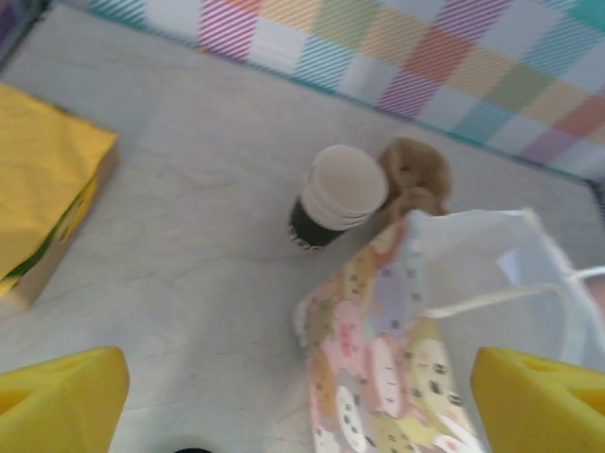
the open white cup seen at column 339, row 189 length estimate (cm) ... 14.1
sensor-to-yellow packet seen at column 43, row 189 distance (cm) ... 37.9
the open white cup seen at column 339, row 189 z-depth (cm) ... 39.6
